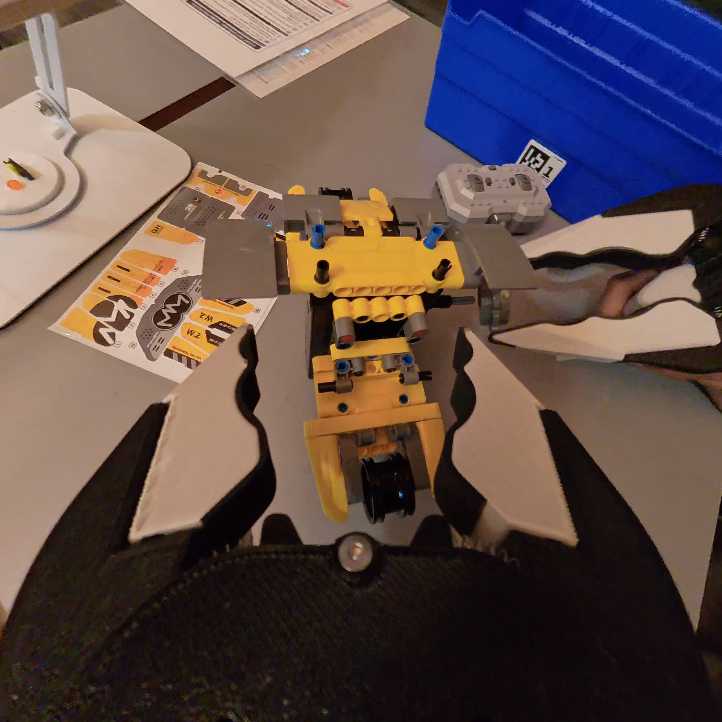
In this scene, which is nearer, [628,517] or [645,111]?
[628,517]

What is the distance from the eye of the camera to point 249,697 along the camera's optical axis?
0.125 ft

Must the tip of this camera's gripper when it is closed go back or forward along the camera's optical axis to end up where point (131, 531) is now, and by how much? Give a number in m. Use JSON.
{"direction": "back", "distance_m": 0.094}

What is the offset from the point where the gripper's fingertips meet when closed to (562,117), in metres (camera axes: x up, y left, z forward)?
(0.193, -0.172, 0.106)

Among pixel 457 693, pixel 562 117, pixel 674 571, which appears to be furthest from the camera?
pixel 562 117

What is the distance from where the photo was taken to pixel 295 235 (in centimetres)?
12.8

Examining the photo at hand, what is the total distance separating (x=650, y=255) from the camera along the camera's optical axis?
0.161m

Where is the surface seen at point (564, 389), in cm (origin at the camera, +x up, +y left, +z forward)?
(-2.4, -17.0, 25.2)

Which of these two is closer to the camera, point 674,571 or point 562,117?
point 674,571

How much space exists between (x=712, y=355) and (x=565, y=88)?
0.774 ft

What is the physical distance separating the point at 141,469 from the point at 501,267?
0.138 meters

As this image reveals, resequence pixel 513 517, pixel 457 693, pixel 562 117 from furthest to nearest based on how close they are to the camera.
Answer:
pixel 562 117 → pixel 513 517 → pixel 457 693

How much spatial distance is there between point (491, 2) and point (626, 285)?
1.060 feet

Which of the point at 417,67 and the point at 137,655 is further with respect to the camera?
the point at 417,67

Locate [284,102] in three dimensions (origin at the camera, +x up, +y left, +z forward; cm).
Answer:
(27.8, 8.2, 32.6)

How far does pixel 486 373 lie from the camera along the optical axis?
0.103m

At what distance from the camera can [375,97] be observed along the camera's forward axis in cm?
35.0

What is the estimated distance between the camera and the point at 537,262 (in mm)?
179

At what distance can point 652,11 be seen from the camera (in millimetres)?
309

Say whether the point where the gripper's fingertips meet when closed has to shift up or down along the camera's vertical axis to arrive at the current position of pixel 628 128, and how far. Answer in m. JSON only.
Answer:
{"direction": "up", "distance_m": 0.167}

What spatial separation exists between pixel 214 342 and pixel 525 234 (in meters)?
0.310

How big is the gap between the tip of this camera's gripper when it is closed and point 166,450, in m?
0.099

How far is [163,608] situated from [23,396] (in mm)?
243

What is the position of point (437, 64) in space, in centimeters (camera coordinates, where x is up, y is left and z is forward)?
(28.3, -7.3, 28.9)

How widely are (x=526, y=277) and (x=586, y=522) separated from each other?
95 mm

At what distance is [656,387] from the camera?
265 millimetres

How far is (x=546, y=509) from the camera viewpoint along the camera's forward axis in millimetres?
63
